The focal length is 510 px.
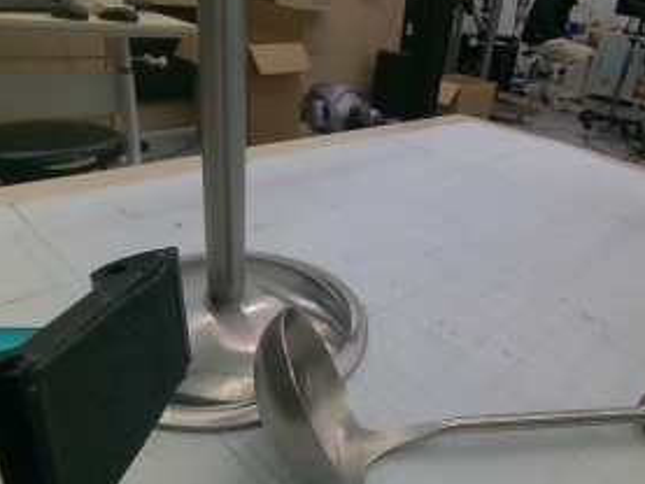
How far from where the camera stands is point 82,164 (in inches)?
43.88

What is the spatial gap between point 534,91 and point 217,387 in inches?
191.77

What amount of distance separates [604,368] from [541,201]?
0.256 m

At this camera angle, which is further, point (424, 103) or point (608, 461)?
point (424, 103)

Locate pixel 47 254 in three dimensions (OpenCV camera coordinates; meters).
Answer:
(-0.165, 0.008, 0.326)

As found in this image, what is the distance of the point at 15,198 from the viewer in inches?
15.51

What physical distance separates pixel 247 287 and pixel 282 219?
103 millimetres

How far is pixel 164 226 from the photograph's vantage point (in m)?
0.370

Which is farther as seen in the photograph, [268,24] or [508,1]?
[508,1]

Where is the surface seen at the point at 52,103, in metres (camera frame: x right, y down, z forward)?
(-0.942, -0.488, 1.882)

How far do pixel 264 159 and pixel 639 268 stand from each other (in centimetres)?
35.4

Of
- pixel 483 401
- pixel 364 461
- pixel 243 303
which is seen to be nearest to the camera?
pixel 364 461

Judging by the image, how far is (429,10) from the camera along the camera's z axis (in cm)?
163.1

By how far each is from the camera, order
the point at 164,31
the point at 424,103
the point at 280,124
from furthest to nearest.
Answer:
the point at 280,124, the point at 424,103, the point at 164,31

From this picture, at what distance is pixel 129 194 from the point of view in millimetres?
419

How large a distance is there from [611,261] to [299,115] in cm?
227.3

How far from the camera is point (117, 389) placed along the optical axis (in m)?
0.069

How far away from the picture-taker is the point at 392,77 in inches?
123.09

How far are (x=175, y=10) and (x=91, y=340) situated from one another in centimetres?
286.4

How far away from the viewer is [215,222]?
245mm

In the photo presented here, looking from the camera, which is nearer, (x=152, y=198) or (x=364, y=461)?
(x=364, y=461)

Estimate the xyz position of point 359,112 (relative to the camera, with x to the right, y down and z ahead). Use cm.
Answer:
(20.8, -70.2, 274.1)

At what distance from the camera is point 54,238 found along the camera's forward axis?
34.6 cm
